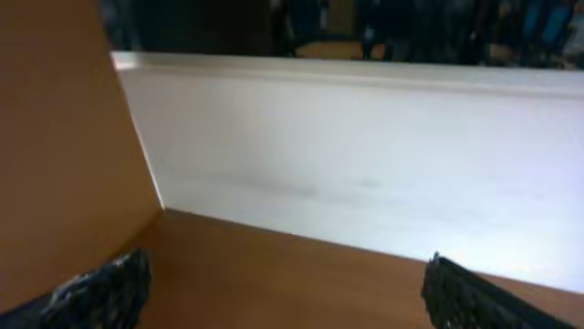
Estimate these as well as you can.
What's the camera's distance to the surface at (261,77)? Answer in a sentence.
Measured from the camera, the surface at (261,77) is 0.543 metres away.
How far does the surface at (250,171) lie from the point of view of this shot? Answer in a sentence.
Looking through the camera, the surface at (250,171) is about 0.654 metres away.
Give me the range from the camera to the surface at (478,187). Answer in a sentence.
The surface at (478,187) has a depth from the camera of 0.518 metres.
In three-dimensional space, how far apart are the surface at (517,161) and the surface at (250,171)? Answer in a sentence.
Between the surface at (517,161) and the surface at (250,171), the distance is 0.493 metres.
